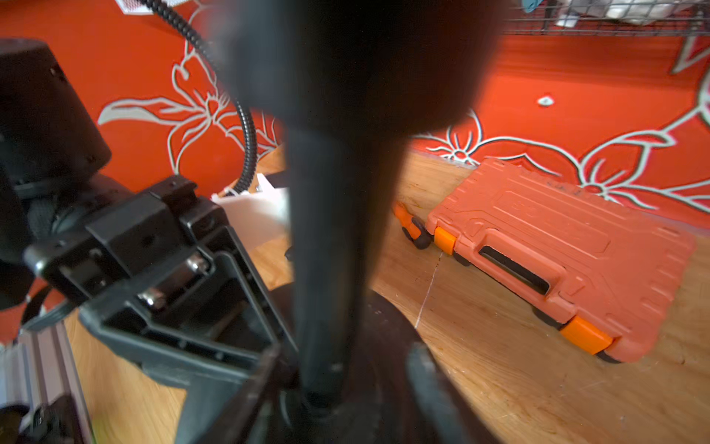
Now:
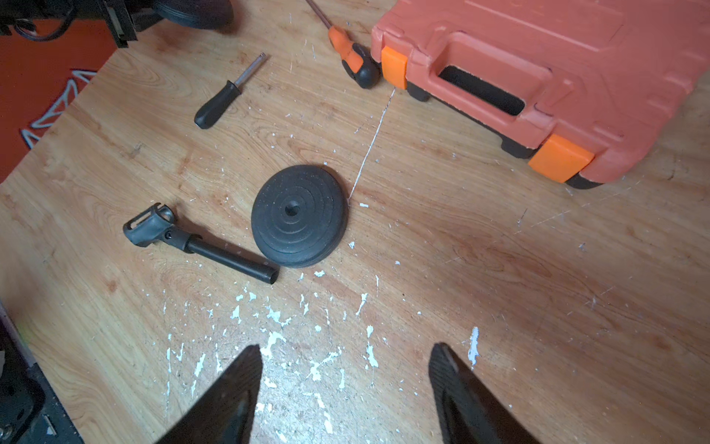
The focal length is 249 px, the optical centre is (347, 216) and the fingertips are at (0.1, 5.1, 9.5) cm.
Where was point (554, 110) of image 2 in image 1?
[574, 299]
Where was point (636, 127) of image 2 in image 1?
[640, 322]
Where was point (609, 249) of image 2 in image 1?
[648, 425]
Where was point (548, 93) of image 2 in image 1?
[567, 285]
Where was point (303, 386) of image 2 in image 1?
out of view
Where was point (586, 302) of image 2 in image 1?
out of view
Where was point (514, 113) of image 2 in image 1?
[542, 292]
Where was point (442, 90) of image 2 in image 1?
[484, 265]
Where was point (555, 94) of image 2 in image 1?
[572, 286]
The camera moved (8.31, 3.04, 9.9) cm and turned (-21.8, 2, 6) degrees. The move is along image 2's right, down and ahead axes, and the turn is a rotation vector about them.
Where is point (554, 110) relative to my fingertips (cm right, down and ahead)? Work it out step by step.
Same point in image 1: (574, 299)
Lens distortion: small, but non-square pixels can throw off triangulation
Depth ~ 20.7 cm
Right of the camera ~ 17.3 cm
Down from the camera ~ -8.2 cm
Offset = (right, down, depth) - fingertips = (17.3, -8.2, 20.7) - (0.1, 5.1, 9.5) = (17.2, -13.3, 11.2) cm
If I closed now, would that point be between the fingertips? no
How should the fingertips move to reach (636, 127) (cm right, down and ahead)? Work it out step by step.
Same point in image 1: (640, 322)
Lens distortion: small, but non-square pixels can throw off triangulation
Depth ~ 18.9 cm
Right of the camera ~ 22.1 cm
Down from the camera ~ -6.3 cm
Offset = (right, down, depth) - fingertips = (22.1, -6.3, 18.9) - (0.1, 5.1, 9.5) = (22.0, -11.4, 9.4) cm
If I closed now, would that point be between the fingertips? no
